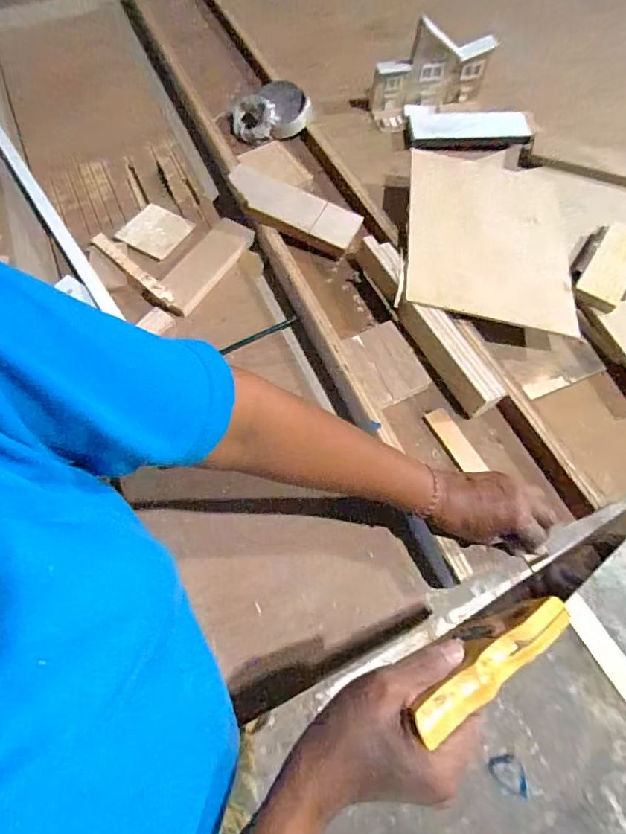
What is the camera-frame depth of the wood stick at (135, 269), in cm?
60.8
